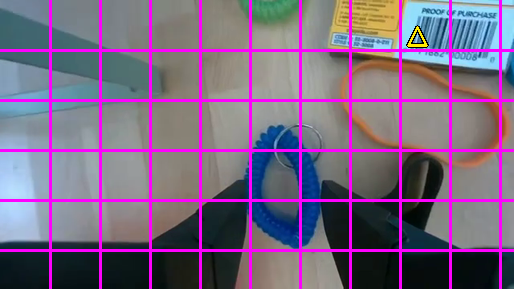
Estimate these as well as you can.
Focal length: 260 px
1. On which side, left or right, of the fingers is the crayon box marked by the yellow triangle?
right
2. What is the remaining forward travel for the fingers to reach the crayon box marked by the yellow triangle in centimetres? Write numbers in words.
two centimetres
